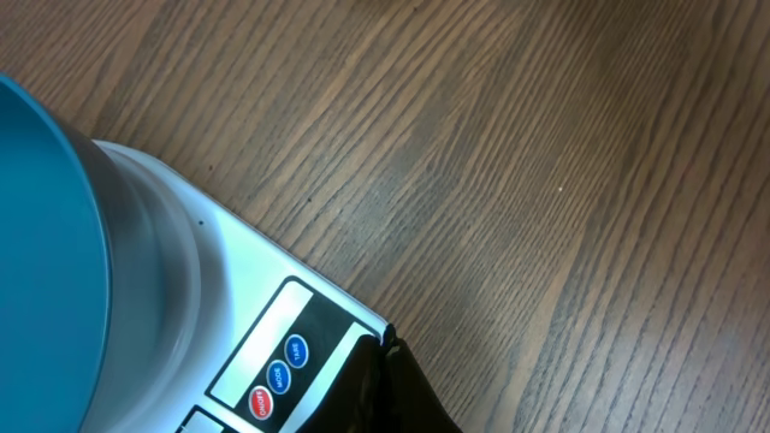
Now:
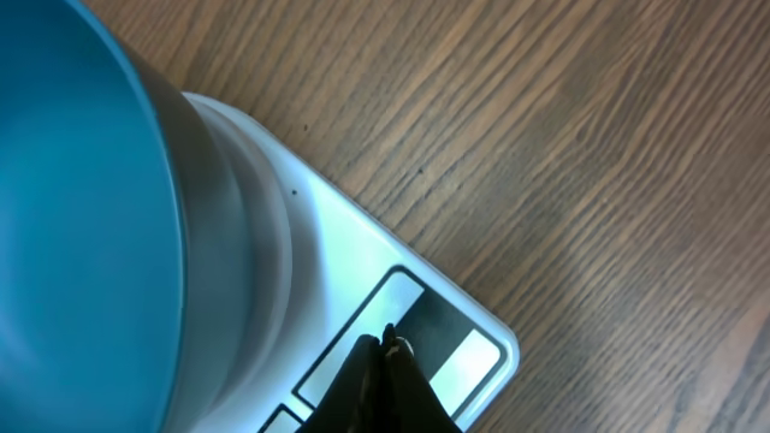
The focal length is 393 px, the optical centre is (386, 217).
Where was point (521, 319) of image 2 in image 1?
[394, 312]
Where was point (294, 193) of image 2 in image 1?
[201, 223]
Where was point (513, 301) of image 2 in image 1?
[387, 298]
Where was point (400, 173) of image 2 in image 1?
[292, 202]
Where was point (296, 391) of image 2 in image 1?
[209, 392]
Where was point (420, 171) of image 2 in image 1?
[309, 200]
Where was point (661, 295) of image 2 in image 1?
[493, 282]
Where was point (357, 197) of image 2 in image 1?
[258, 224]
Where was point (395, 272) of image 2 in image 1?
[288, 281]
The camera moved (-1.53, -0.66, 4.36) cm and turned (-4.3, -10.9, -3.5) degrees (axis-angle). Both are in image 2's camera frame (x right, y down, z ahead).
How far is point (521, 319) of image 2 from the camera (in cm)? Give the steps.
Match in image 1: (394, 312)
Lens distortion: small
Corrected for the turn = (394, 312) rotated by (4.3, 10.9, 3.5) degrees = (464, 285)
Shift in x = 464 - 521 = -57 px
Pixels from centre = 464 - 386 = 78 px
Depth = (focal length · move right - pixels from centre · move ahead) / shift = (393 · (-1.53) - 78 · 4.36) / (-57) = (-601.29 - 340.08) / (-57) = -941.37 / (-57) = 16.5 cm
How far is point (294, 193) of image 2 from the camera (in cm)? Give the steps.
Match in image 1: (201, 223)
Lens distortion: small
Corrected for the turn = (201, 223) rotated by (4.3, 10.9, 3.5) degrees = (286, 186)
Shift in x = 286 - 294 = -8 px, too small to triangulate
Depth by eye ≈ 16.0 cm
